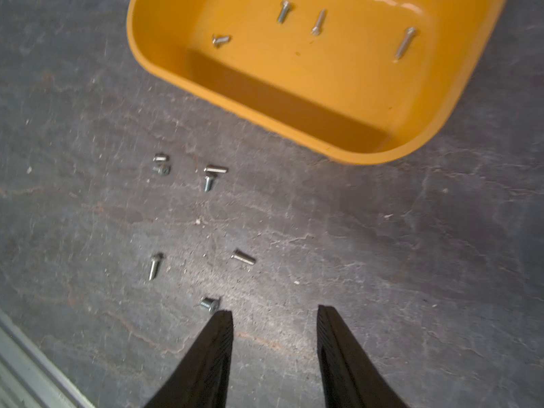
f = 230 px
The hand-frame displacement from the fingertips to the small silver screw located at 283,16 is 6 mm right, 136 mm up and 209 mm forward.
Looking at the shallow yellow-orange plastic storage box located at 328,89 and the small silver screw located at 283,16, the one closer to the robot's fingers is the shallow yellow-orange plastic storage box.
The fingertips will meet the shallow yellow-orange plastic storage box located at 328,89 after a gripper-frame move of 47 mm right, 77 mm up and 166 mm forward.
